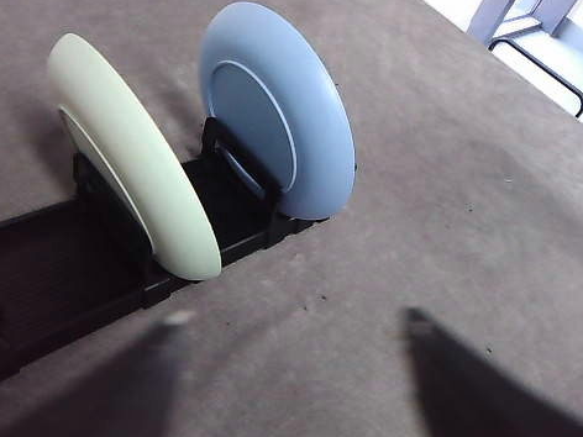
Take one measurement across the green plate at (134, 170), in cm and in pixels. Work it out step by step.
Physical size ≈ 18.0 cm
Edges: (54, 47), (214, 274)
Size in pixels = sqrt((214 - 54)^2 + (274 - 47)^2) = 278 px
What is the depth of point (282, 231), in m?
0.537
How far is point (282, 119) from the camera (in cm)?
41.2
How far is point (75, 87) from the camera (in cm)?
33.2
